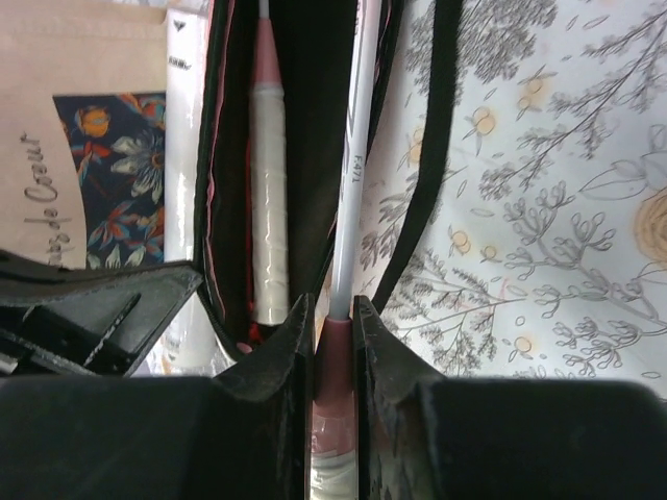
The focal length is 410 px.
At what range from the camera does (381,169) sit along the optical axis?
279 mm

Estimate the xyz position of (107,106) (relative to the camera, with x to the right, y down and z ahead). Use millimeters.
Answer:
(-202, -130, 355)

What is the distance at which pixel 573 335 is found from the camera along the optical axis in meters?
0.206

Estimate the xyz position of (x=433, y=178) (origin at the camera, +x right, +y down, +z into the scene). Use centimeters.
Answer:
(5.8, -4.6, 25.0)

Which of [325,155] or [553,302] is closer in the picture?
[553,302]

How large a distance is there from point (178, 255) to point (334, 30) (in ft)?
0.936

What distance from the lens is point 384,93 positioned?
0.854ft

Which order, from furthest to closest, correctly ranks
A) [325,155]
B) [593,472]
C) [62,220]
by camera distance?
[62,220]
[325,155]
[593,472]

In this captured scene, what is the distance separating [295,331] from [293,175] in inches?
7.61

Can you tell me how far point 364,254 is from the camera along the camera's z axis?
30.8cm

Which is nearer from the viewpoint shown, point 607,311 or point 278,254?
point 607,311

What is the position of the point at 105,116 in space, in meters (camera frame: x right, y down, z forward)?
(-0.204, -0.122, 0.355)

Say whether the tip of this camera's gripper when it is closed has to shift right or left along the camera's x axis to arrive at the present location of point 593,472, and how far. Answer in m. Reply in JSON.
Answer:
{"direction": "right", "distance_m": 0.020}

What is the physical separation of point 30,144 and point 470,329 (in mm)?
354

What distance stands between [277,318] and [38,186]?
0.228 m

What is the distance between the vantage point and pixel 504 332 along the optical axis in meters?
0.235

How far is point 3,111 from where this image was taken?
0.989ft

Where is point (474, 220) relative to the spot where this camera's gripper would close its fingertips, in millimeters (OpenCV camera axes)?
(81, -39, 86)

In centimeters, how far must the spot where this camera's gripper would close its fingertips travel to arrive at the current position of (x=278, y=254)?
12.2

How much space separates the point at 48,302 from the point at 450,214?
0.228m

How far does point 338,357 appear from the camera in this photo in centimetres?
13.1

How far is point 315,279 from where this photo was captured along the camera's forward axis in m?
0.281

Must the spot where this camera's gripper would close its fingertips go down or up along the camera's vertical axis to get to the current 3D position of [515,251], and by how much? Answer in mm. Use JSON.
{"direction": "up", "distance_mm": 21}

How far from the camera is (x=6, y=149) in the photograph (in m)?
0.304

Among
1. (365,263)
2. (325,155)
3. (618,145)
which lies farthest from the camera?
(365,263)

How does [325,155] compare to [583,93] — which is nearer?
[583,93]

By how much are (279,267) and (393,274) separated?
0.080 m
